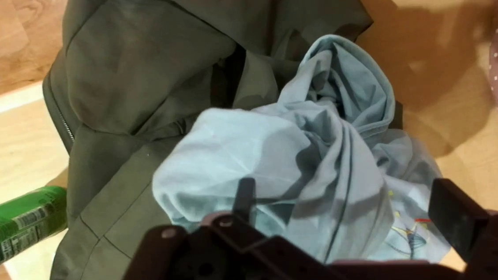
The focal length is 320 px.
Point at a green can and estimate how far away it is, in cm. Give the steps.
Position in the image: (32, 216)
Edge pixels: (16, 197), (40, 240)
Span in pixels = √((40 - 16)² + (240 - 197)²) = 49 px
Real span ≈ 6.0 cm
Depth = focal length · real span / span in pixels = 320 · 6.0 / 49 = 39.2 cm
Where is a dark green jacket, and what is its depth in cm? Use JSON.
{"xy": [132, 110], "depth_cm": 28.1}
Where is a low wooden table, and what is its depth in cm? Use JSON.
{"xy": [476, 181], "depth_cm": 42.9}
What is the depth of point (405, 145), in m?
0.241
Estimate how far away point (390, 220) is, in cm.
16.8
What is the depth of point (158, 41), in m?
0.312
